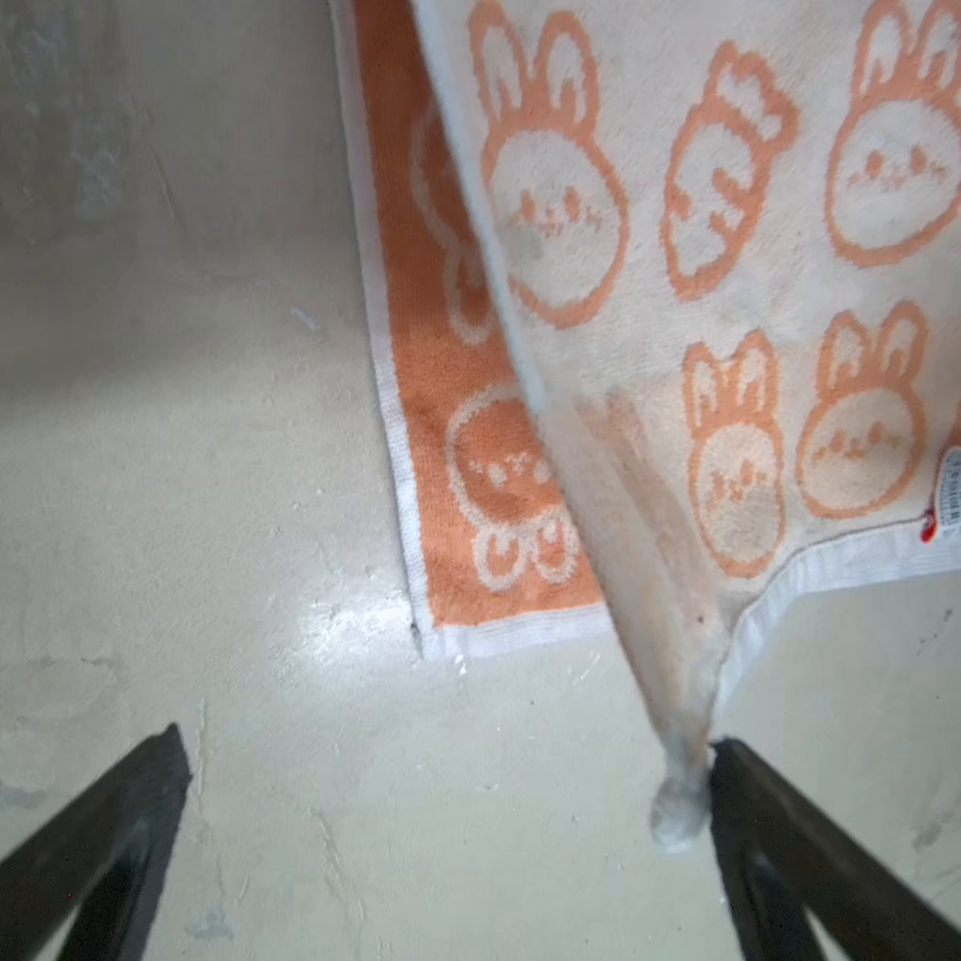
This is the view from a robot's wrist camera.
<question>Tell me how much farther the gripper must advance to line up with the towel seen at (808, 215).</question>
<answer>11.0cm</answer>
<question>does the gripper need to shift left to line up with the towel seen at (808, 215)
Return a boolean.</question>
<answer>false</answer>
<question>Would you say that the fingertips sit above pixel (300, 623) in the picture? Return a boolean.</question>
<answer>false</answer>
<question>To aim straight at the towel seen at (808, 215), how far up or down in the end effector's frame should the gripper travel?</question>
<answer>7.8cm up</answer>
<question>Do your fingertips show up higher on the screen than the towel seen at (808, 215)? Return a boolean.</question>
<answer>false</answer>
